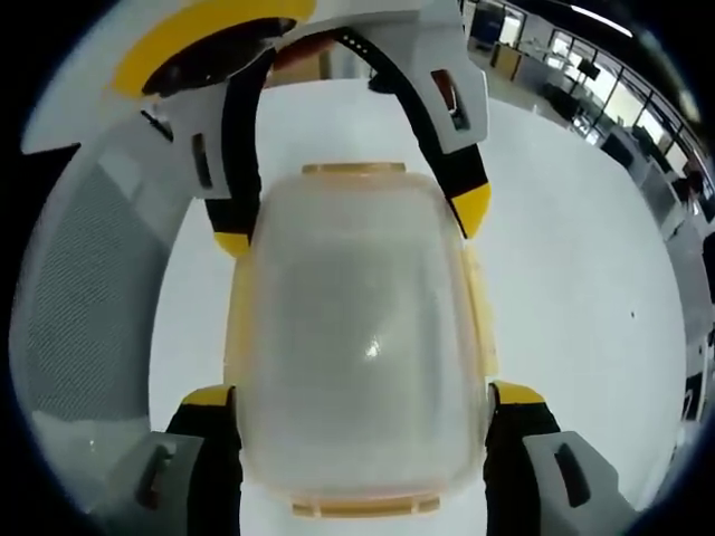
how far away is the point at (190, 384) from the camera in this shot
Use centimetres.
around 14.2 cm
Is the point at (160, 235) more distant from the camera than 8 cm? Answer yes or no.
yes
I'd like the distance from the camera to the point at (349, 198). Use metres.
around 0.162 m
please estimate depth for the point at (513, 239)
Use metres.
around 0.200 m
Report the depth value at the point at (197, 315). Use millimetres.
around 166 mm
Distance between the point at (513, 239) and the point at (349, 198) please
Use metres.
around 0.166 m
